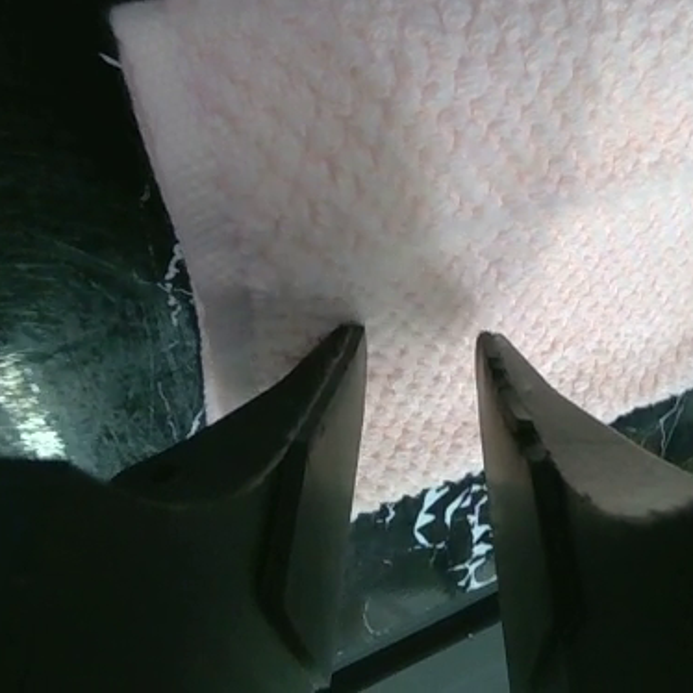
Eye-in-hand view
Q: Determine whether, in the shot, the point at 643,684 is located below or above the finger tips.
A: below
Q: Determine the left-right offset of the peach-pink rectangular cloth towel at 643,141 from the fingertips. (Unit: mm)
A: right: 45 millimetres
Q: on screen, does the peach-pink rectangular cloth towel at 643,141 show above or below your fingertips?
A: above
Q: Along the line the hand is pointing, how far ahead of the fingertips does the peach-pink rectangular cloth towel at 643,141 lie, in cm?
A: about 2.8 centimetres
